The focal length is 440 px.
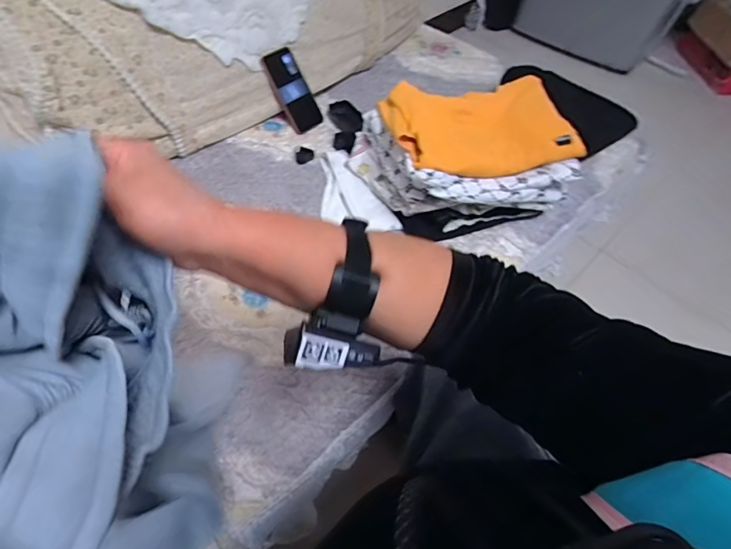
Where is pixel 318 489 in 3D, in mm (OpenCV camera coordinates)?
(-63, 279, 569)

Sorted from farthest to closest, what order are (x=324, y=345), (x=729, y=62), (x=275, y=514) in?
(x=729, y=62)
(x=275, y=514)
(x=324, y=345)

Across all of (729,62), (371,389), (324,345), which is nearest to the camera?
(324,345)

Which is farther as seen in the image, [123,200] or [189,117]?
[189,117]

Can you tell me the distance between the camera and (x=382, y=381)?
597mm

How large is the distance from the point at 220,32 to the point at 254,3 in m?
0.086

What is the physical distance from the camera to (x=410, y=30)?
3.365 feet

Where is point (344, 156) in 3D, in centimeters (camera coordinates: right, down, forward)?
(-4.0, -21.2, 77.9)

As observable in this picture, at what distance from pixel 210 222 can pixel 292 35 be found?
0.691 metres

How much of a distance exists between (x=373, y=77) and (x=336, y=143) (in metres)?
0.239

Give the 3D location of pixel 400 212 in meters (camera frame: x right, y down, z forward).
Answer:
(0.054, -0.099, 0.701)

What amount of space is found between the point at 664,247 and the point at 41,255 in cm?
136.0

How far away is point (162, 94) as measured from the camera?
0.689m

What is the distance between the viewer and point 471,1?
1.585 m

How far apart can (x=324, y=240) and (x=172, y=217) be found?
10.3 cm

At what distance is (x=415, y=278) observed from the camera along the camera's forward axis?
12.89 inches

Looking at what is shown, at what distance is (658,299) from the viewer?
53.89 inches

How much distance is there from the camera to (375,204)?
0.728 m

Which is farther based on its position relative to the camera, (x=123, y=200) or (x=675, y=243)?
(x=675, y=243)

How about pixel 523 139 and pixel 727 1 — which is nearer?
pixel 523 139

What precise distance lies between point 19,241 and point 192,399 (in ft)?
1.219

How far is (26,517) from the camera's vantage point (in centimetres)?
16.7

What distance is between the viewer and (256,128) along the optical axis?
2.752 ft
